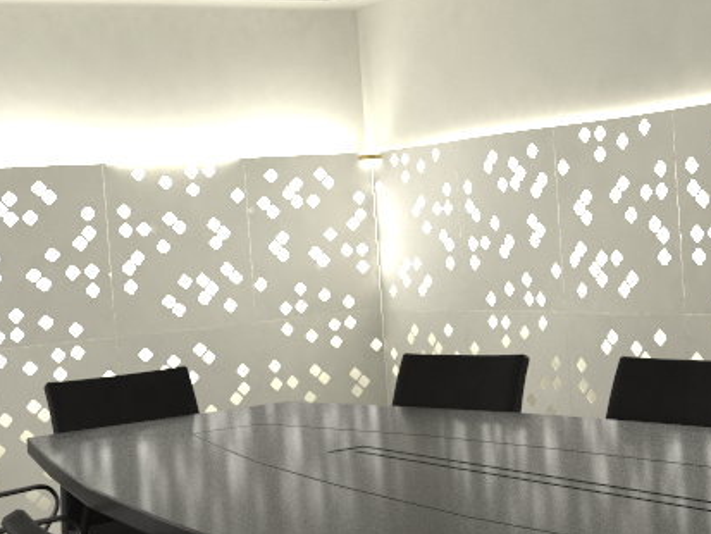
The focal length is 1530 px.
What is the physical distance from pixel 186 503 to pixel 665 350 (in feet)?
8.63

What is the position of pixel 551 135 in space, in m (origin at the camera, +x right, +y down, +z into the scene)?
(0.69, -0.46, 5.34)

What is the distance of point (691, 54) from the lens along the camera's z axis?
4838 millimetres

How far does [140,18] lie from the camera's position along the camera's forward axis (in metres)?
5.97

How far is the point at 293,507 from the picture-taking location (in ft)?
8.32

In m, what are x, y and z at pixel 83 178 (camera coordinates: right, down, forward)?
(-1.01, -0.33, 5.67)

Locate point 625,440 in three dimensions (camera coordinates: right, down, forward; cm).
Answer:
(53, 34, 300)

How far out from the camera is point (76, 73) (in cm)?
582

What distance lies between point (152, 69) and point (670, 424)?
336cm

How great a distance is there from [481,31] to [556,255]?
962 millimetres

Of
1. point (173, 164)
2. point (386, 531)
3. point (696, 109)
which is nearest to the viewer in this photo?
point (386, 531)

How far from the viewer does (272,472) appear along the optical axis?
2.91m

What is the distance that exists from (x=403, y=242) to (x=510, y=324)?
2.37 feet

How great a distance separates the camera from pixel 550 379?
5.46m

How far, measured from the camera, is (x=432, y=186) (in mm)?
6000

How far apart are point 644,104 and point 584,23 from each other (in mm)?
411

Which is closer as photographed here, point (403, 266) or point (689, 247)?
point (689, 247)

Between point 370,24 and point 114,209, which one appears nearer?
point 114,209

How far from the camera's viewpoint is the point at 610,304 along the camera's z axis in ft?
16.8

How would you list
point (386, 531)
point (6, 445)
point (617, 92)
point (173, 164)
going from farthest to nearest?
point (173, 164) > point (6, 445) > point (617, 92) > point (386, 531)

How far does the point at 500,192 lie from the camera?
5609 millimetres

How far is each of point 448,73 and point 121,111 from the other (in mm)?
1277
